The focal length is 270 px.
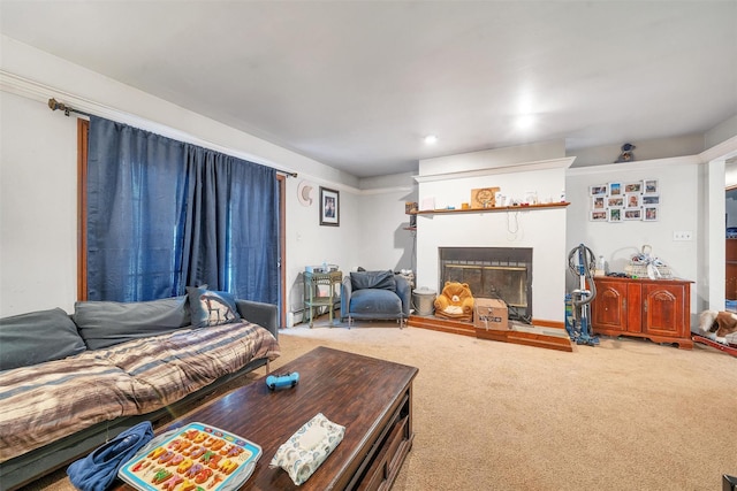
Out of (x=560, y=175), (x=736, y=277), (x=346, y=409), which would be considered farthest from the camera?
(x=736, y=277)

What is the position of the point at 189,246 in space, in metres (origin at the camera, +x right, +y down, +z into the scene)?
(-1.74, 0.01, 2.61)

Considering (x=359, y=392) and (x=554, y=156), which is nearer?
(x=359, y=392)

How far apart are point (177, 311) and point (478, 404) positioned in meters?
2.54

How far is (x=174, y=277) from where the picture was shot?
8.27 feet

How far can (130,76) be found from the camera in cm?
212

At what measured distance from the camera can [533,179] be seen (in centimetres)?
362

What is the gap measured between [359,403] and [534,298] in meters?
3.25

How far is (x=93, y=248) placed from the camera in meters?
2.04

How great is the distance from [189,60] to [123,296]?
189 centimetres

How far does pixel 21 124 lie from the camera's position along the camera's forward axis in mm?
1787

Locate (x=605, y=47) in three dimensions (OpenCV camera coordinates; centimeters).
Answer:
(159, -133, 180)

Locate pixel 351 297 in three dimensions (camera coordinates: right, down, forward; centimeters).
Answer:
(-24, 74, 385)

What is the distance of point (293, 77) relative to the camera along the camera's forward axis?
84.6 inches

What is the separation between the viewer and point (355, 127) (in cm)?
310

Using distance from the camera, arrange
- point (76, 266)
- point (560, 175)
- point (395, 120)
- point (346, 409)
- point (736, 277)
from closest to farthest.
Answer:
point (346, 409), point (76, 266), point (395, 120), point (560, 175), point (736, 277)

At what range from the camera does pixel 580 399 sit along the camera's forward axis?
2027 mm

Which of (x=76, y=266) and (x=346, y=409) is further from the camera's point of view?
(x=76, y=266)

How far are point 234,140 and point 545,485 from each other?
3833 mm

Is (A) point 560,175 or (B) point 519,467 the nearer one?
(B) point 519,467

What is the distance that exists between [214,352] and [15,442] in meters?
0.90

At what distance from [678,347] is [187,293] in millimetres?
5272

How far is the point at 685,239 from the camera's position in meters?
3.32
